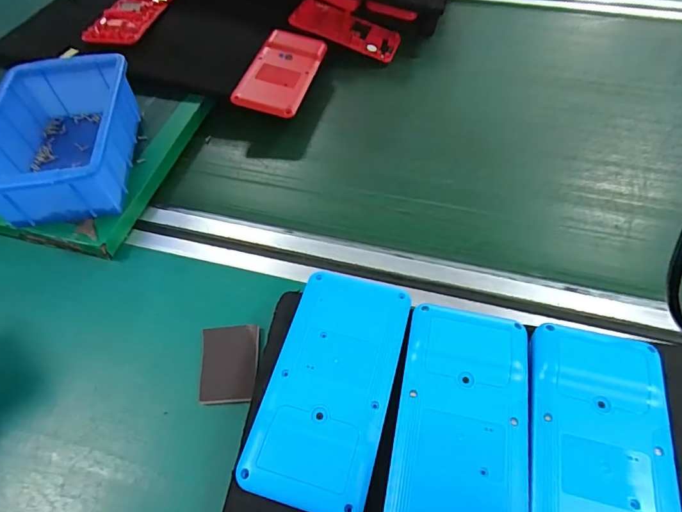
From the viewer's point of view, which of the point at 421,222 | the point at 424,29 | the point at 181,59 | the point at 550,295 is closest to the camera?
the point at 550,295

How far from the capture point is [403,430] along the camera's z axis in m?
0.21

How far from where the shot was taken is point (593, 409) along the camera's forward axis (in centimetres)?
21.4

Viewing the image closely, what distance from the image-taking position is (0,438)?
0.27 metres

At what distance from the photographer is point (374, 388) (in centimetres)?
22.5

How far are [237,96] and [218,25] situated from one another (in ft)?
0.53

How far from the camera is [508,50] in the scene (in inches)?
19.56

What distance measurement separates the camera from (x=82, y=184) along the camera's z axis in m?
0.31

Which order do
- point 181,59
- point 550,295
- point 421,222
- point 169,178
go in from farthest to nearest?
point 181,59, point 169,178, point 421,222, point 550,295

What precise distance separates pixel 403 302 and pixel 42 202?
0.904 ft

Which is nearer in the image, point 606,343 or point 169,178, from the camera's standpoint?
point 606,343

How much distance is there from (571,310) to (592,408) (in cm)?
10.5

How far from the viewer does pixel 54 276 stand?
0.34m

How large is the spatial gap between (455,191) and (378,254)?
3.80 inches

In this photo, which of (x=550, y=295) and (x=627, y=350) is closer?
(x=627, y=350)

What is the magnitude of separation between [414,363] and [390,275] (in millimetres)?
102

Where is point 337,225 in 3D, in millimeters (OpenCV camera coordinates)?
(-3, -25, 359)

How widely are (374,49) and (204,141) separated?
0.22 metres

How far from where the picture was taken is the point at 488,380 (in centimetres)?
22.2

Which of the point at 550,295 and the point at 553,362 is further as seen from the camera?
the point at 550,295

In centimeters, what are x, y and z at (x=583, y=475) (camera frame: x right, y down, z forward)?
(11.0, 10.0, 19.9)

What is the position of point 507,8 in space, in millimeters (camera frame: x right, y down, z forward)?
(212, -316, 558)

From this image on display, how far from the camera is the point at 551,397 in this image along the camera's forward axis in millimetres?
218
